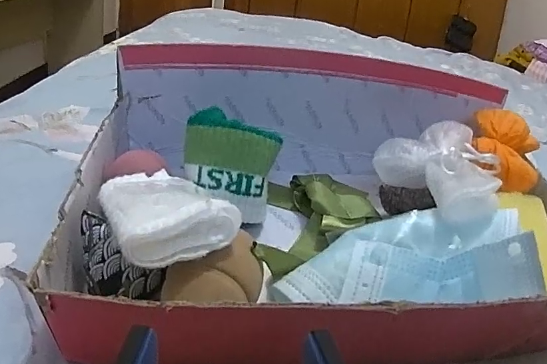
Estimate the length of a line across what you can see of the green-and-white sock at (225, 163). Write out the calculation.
Real size ~ 4.8 cm
Edge pixels: (183, 154), (269, 174)
Size in pixels = sqrt((269 - 183)**2 + (174 - 154)**2) = 88 px
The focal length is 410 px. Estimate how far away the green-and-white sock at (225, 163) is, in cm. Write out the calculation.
Depth = focal length * real size / size in pixels = 410 * 4.8 / 88 = 22.4 cm
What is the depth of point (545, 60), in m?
1.18
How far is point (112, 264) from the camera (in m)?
0.17
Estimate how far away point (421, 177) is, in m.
0.20
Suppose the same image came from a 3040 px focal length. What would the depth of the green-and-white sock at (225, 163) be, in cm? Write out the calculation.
Depth = focal length * real size / size in pixels = 3040 * 4.8 / 88 = 165.8 cm
